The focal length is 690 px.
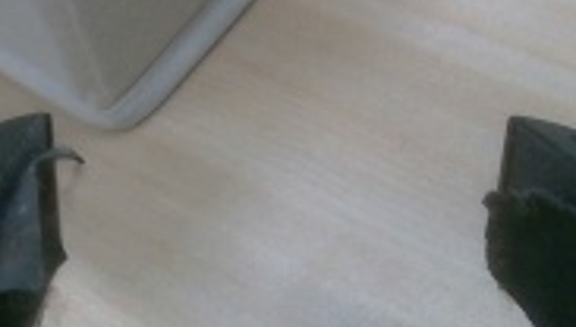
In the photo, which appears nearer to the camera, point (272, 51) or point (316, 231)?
point (316, 231)

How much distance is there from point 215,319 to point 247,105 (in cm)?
5.3

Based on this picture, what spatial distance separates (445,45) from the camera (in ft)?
0.578

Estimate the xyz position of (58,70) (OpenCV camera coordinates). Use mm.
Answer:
(-52, -21, 148)

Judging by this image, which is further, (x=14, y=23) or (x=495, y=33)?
(x=495, y=33)

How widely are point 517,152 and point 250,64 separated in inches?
3.49

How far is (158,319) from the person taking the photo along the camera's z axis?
144 mm

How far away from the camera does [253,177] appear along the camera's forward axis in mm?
159

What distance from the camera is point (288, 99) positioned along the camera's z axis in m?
0.169

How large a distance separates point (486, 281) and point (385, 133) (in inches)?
1.56

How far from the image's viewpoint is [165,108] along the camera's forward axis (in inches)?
6.60

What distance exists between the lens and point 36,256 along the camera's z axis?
0.262 ft

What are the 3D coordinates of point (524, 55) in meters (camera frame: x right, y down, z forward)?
(0.058, -0.027, 0.175)

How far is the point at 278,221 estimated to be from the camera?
15.4cm

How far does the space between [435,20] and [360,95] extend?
0.031 m

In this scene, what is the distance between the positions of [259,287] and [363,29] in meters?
0.073

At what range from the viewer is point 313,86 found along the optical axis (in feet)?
0.560

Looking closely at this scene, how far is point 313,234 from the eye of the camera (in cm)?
15.3

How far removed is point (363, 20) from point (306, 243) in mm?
64

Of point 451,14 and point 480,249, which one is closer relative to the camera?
point 480,249

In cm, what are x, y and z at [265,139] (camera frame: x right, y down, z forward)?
(-0.6, -0.6, 16.4)
